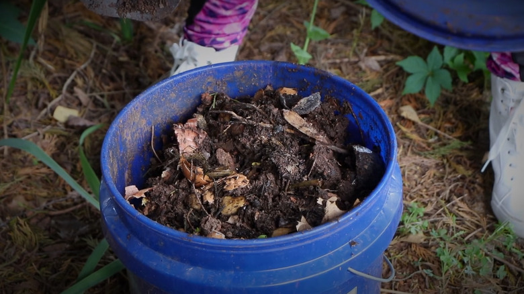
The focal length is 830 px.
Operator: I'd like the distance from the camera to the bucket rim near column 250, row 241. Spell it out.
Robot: Seven hundred seventy-nine millimetres
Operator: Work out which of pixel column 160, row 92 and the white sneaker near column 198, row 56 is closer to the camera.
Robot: Pixel column 160, row 92
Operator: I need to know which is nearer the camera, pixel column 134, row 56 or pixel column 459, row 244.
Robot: Pixel column 459, row 244
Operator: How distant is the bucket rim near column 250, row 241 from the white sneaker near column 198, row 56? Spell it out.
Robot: Four hundred sixty-two millimetres
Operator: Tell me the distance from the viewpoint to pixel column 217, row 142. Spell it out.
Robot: Nine hundred seventy-seven millimetres
